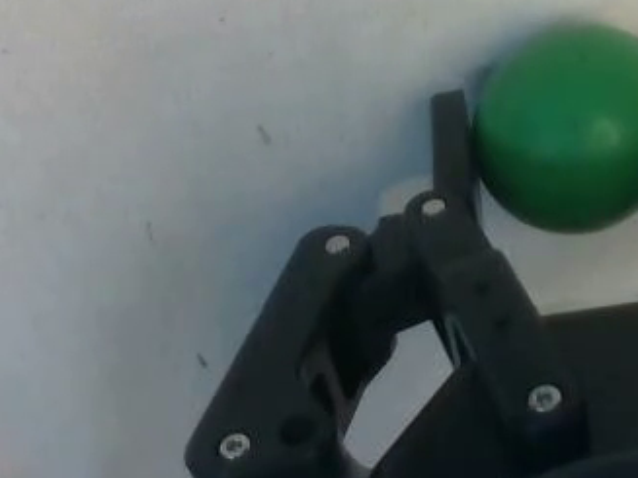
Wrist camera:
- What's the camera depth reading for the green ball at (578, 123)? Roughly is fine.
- 23 centimeters
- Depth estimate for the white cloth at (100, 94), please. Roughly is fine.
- 26 centimeters
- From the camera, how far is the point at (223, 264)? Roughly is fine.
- 29 centimeters
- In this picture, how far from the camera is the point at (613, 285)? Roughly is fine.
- 30 centimeters
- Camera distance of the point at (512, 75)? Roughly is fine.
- 24 centimeters
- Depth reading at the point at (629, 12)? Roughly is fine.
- 25 centimeters
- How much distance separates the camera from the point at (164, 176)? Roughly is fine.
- 28 centimeters
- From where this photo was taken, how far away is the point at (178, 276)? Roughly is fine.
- 29 centimeters
